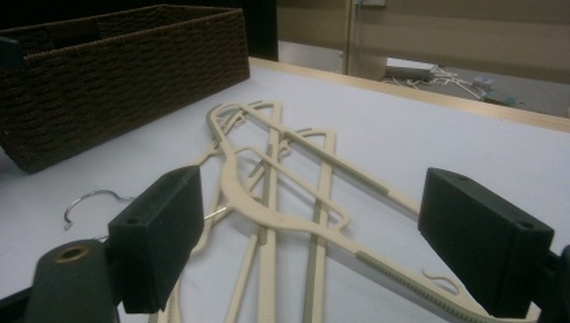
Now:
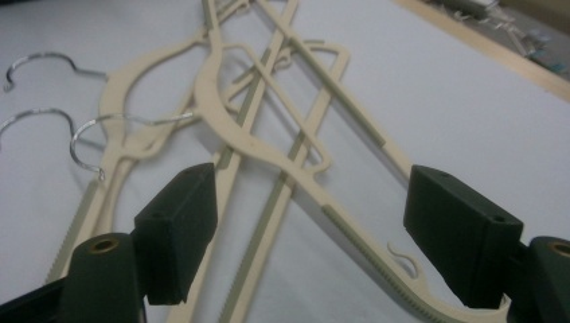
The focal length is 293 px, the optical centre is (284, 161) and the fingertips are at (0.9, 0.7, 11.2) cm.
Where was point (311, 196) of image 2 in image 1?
[343, 247]
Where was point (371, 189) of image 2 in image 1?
[391, 230]
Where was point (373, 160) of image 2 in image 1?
[383, 208]
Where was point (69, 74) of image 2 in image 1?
[113, 204]
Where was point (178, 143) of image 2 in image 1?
[218, 235]
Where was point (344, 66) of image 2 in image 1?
[334, 142]
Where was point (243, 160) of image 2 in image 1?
[278, 234]
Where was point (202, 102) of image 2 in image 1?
[231, 196]
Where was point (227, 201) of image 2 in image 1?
[275, 272]
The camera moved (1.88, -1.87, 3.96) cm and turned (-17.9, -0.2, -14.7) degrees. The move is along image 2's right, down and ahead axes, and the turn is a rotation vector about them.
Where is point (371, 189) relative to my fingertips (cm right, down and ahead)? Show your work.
Match in image 1: (391, 230)
Lens distortion: small
Corrected for the turn = (391, 230) rotated by (17.9, 0.2, 14.7) degrees = (379, 162)
Disparity in y = 162 - 189 = -27 px
Pixels from centre = 162 - 161 = 1 px
Depth = (focal length * move down - pixels from centre * move ahead) / disparity = (293 * (-1.87) - 1 * 3.96) / (-27) = (-547.91 - 3.96) / (-27) = -551.87 / (-27) = 20.4 cm
Right of the camera = (x - centre x) * depth / focal length = (371 - 284) * 20.4 / 293 = 6.1 cm
Down from the camera = (y - centre y) * depth / focal length = (189 - 161) * 20.4 / 293 = 1.9 cm
From the fingertips = (right, down, depth) - fingertips = (6.1, 1.9, 20.4) - (0.9, 0.7, 11.2) = (5.2, 1.2, 9.2) cm
Between the fingers? no
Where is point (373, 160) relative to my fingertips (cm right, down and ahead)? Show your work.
Match in image 1: (383, 208)
Lens distortion: small
Corrected for the turn = (383, 208) rotated by (17.9, 0.2, 14.7) degrees = (379, 140)
Disparity in y = 140 - 160 = -20 px
Pixels from centre = 140 - 161 = -21 px
Depth = (focal length * move down - pixels from centre * move ahead) / disparity = (293 * (-1.87) - (-21) * 3.96) / (-20) = (-547.91 - (-83.16)) / (-20) = -464.75 / (-20) = 23.2 cm
Right of the camera = (x - centre x) * depth / focal length = (373 - 284) * 23.2 / 293 = 7.0 cm
Down from the camera = (y - centre y) * depth / focal length = (160 - 161) * 23.2 / 293 = -0.1 cm
From the fingertips = (right, down, depth) - fingertips = (7.0, -0.1, 23.2) - (0.9, 0.7, 11.2) = (6.1, -0.8, 12.0) cm
Between the fingers? no
